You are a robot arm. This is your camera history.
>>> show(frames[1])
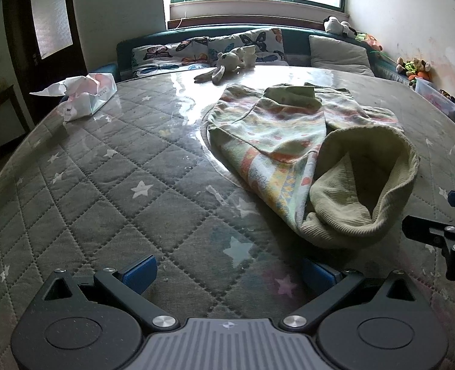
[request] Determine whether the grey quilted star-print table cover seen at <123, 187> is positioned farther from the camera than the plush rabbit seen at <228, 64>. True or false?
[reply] False
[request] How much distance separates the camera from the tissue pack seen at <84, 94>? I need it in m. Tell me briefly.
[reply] Approximately 0.351 m.
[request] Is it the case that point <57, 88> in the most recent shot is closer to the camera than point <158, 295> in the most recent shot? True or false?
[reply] False
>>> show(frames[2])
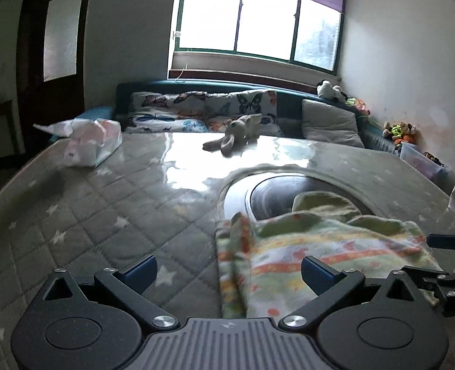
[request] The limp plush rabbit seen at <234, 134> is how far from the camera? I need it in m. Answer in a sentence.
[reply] The depth is 0.528 m.
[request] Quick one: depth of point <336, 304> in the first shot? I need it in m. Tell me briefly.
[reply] Depth: 0.065 m.
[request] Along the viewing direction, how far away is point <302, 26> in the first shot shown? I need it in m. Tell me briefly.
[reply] Close to 1.763 m.
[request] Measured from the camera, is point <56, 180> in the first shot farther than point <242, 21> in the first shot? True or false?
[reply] False
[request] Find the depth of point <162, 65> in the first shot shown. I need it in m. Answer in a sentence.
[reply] It's roughly 1.404 m from the lens.
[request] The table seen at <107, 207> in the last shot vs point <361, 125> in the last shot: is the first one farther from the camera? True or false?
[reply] False
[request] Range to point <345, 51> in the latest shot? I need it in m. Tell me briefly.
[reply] 2.274 m or so.
